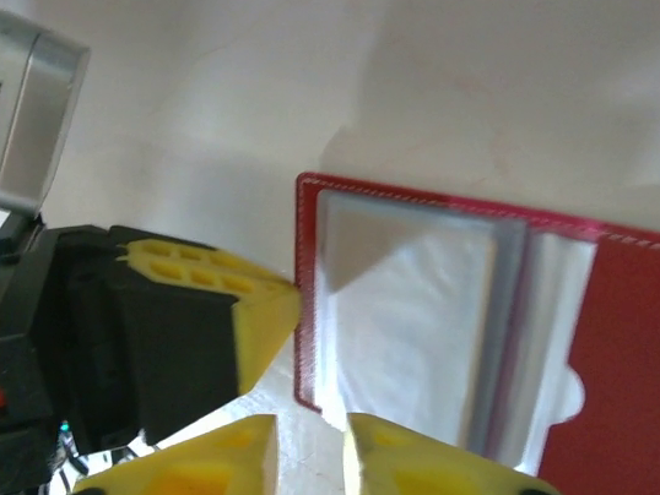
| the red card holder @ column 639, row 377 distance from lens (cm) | 12.6 |
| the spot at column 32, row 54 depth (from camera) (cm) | 10.9 |
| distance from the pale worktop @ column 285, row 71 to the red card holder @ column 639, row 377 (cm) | 14.6 |
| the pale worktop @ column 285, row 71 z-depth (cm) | 17.7 |
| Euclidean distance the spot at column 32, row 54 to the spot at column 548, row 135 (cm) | 12.9 |
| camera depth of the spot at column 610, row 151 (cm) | 12.3 |
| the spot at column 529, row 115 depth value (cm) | 13.2 |
